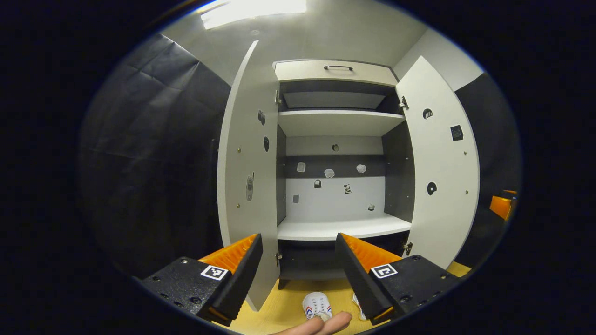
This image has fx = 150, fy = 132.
<question>Depth check: is the point at (259, 60) in front of the point at (190, 145) from the camera's point of view? Return JSON.</question>
<answer>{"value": true}</answer>
<question>Is the point at (416, 129) more distant from the camera than 590 millimeters? Return JSON.</question>
<answer>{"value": false}</answer>
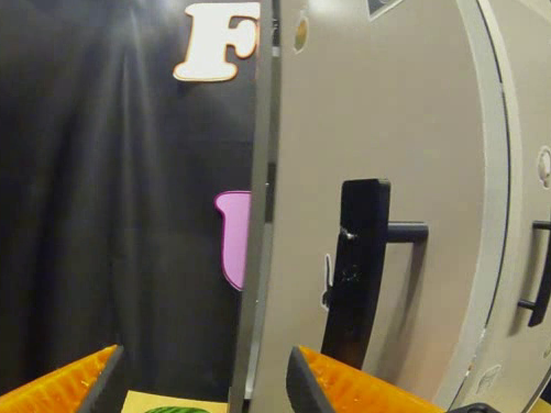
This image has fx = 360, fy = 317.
<question>Depth check: is the point at (73, 47) in front of the point at (196, 67) from the camera's point of view? Return JSON.</question>
<answer>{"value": true}</answer>
<question>Is the point at (34, 370) more distant from the camera than 900 millimeters? Return JSON.</question>
<answer>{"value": false}</answer>
